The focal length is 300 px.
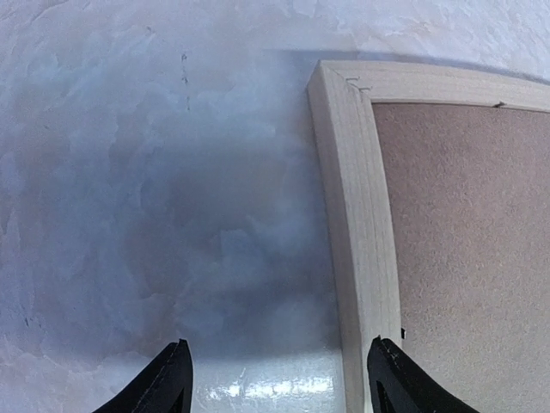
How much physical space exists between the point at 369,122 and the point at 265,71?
55mm

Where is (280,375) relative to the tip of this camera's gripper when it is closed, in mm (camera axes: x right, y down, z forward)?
(1, 26, 29)

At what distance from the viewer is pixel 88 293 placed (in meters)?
0.116

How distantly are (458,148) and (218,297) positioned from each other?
5.58 inches

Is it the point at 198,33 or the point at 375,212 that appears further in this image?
the point at 198,33

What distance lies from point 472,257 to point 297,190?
0.101m

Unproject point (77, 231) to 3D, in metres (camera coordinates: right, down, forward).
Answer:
(-0.090, 0.011, 0.118)

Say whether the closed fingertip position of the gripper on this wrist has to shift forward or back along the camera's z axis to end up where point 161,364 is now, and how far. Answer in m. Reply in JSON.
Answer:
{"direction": "back", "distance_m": 0.019}

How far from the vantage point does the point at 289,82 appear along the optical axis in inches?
5.28

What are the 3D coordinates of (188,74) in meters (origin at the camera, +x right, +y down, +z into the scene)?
(-0.041, -0.062, 0.129)

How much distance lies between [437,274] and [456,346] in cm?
4.6

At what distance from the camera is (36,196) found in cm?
11.6

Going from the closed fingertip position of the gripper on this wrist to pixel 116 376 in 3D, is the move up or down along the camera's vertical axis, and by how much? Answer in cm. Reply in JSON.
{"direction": "down", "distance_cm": 2.9}

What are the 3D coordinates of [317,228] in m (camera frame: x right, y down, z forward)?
(0.018, 0.009, 0.131)

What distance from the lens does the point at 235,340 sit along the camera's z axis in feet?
0.403

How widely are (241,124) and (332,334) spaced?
102 millimetres

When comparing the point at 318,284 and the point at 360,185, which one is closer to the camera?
the point at 360,185

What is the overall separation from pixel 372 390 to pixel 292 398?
5.2 centimetres

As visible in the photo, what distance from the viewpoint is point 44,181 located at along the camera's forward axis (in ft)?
0.383

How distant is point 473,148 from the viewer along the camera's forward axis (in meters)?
0.142

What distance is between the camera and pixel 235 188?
128 mm

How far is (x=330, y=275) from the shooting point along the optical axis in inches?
5.11

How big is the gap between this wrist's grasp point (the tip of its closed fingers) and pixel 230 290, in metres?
0.039

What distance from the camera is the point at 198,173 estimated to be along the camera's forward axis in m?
0.126
